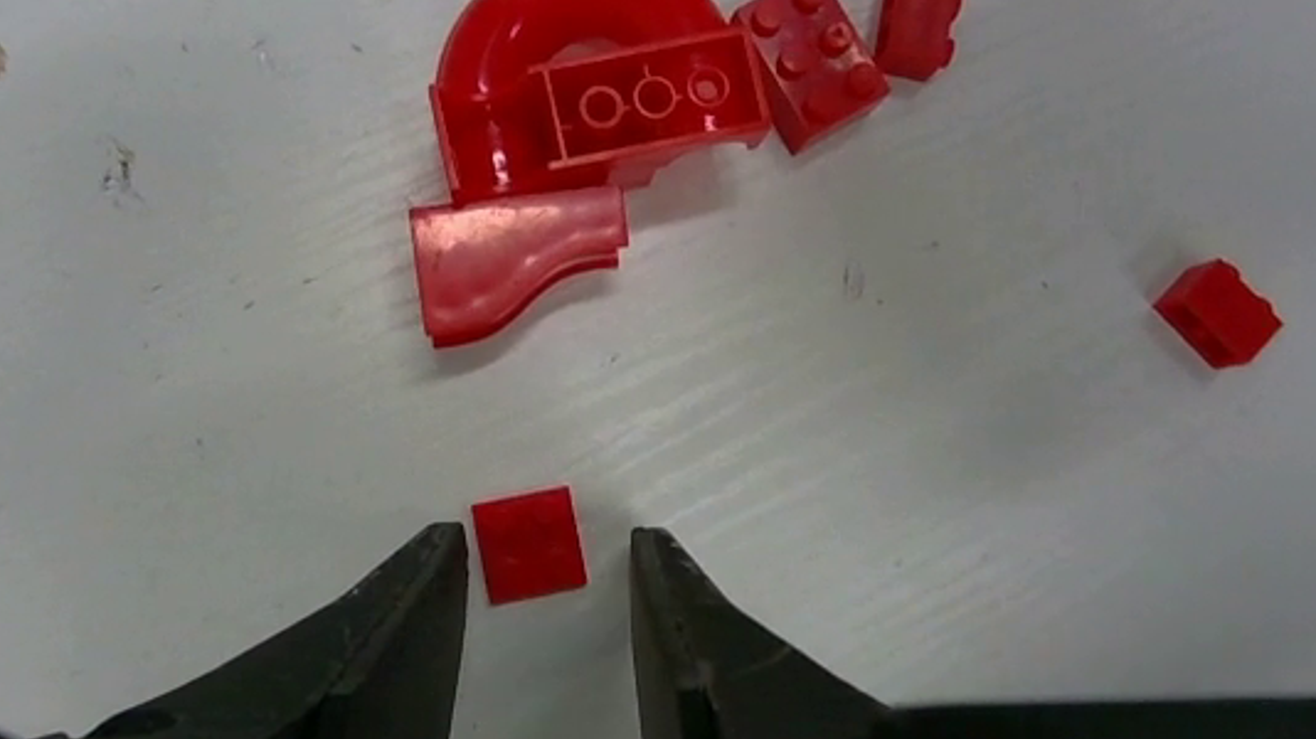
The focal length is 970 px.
(1) Does the tiny red lego seen at (1213, 309) appear somewhere other than right of the photo's centre?
Solution: No
(2) Which way, right or left, should the view swing so the shot moves off the small red lego seen at (528, 535) and onto the tiny red lego seen at (1213, 309)?
Solution: Right
(3) If your eyes travel down the frame, which of the small red lego seen at (528, 535) or the tiny red lego seen at (1213, 309) is the final one they meet?
Solution: The small red lego
